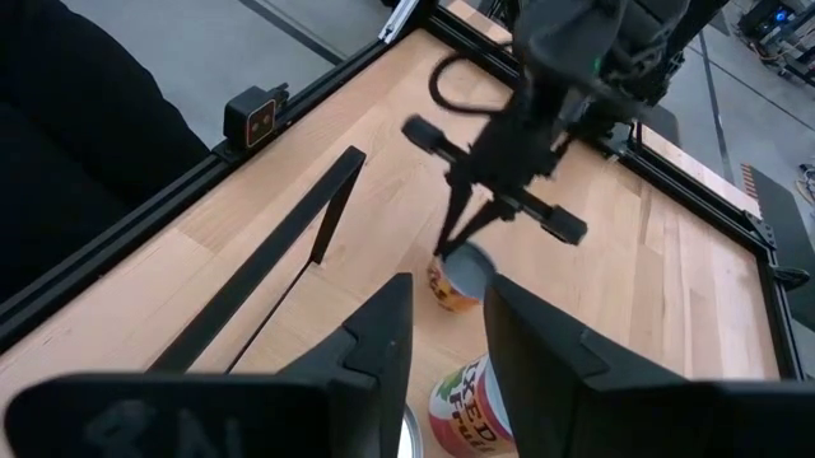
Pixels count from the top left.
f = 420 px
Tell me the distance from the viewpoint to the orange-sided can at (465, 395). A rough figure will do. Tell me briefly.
About 26cm.
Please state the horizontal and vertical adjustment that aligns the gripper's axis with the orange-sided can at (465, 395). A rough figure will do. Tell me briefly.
The move is 3cm right and 14cm down.
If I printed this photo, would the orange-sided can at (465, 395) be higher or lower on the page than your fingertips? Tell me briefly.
The orange-sided can at (465, 395) is lower in the photo.
